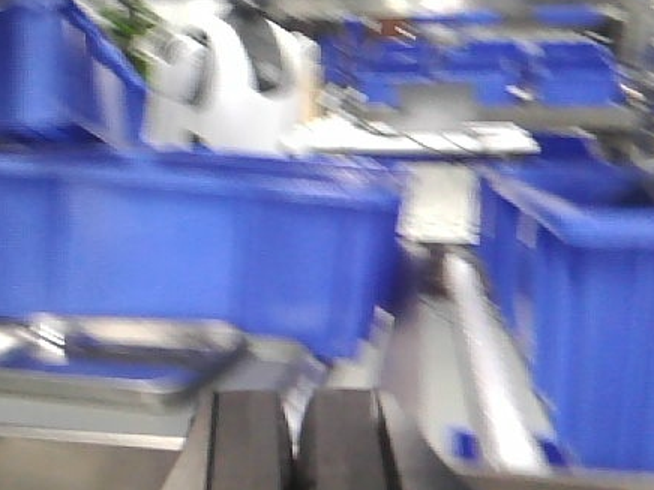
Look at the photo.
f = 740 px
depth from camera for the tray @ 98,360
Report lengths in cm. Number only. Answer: 70.1
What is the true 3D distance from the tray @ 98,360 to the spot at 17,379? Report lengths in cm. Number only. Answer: 12.5
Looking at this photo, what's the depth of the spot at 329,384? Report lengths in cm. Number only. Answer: 61.2
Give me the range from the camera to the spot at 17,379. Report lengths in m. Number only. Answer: 0.579
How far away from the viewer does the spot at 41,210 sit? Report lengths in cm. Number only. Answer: 73.9
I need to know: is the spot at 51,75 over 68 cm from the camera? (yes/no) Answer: yes
